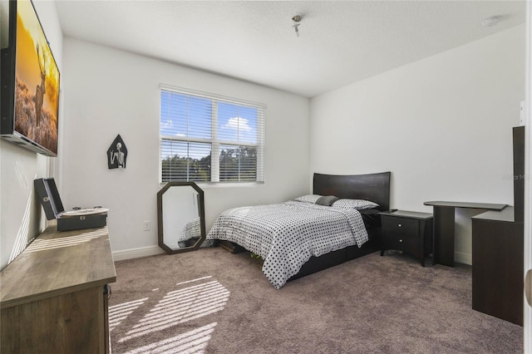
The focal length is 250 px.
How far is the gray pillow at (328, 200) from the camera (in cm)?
394.1
